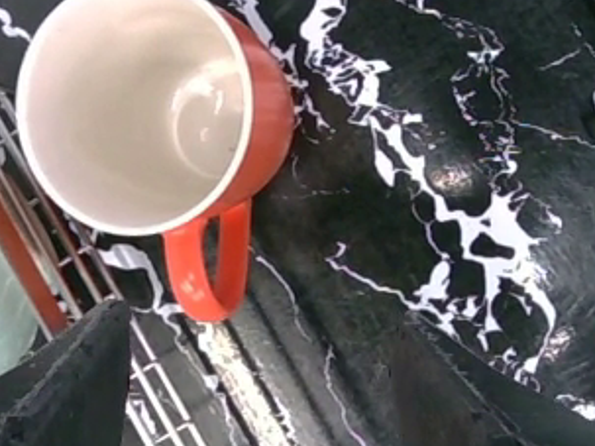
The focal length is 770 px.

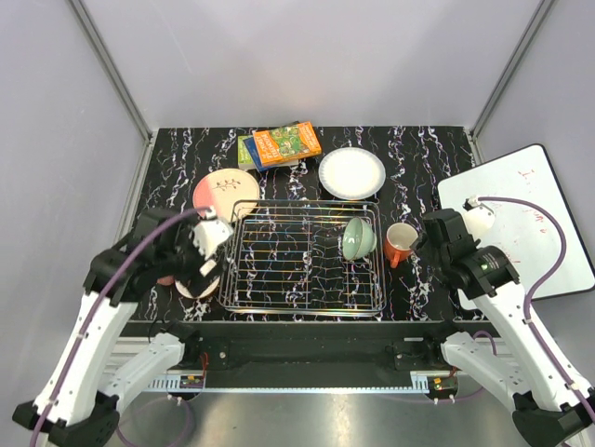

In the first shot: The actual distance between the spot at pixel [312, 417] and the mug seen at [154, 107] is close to 154 mm.
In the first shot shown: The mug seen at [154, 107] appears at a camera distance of 328 mm.
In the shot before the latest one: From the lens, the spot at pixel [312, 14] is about 331 mm away.
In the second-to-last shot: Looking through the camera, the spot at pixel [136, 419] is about 360 mm away.
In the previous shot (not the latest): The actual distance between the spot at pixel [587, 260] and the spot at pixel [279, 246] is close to 128 mm.
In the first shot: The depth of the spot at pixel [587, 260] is 313 mm.
